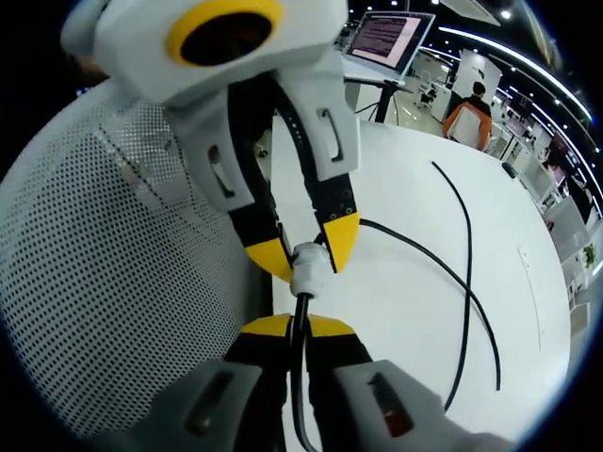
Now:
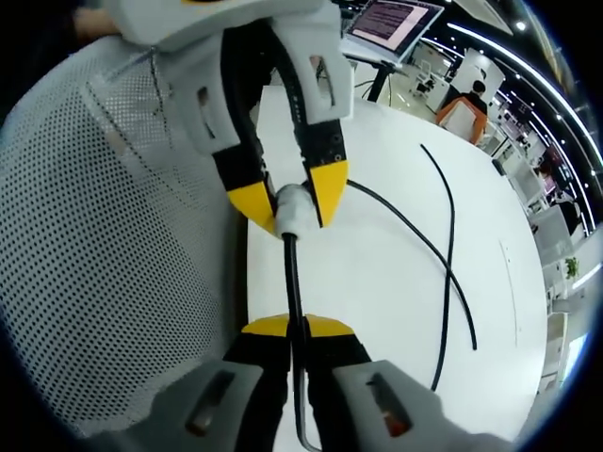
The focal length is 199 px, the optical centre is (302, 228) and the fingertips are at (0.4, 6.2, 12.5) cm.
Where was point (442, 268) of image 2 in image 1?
[461, 290]
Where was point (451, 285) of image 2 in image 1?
[472, 305]
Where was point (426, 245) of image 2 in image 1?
[444, 270]
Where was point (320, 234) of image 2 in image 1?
[336, 276]
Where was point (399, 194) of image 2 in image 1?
[414, 218]
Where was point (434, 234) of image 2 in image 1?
[451, 256]
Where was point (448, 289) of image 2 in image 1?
[469, 308]
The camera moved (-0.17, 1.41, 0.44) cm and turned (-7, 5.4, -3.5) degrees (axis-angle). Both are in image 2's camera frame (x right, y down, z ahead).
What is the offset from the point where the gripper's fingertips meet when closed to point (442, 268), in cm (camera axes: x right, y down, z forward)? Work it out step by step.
Same point in image 1: (461, 290)
Lens distortion: too large to triangulate
Estimated depth ≈ 23.7 cm
Right of the camera ≈ 20.7 cm
Down from the camera ≈ 5.9 cm
From the fingertips = (right, down, depth) - fingertips = (20.7, 5.9, 23.7) - (0.4, 6.2, 12.5) = (20.3, -0.3, 11.2) cm
Is that point where the fingertips would close? no
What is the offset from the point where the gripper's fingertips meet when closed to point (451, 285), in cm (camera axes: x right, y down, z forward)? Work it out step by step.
Same point in image 1: (472, 305)
Lens distortion: too large to triangulate
Estimated depth ≈ 22.7 cm
Right of the camera ≈ 22.3 cm
Down from the camera ≈ 8.5 cm
From the fingertips = (right, down, depth) - fingertips = (22.3, 8.5, 22.7) - (0.4, 6.2, 12.5) = (21.9, 2.3, 10.2) cm
Is that point where the fingertips would close? no
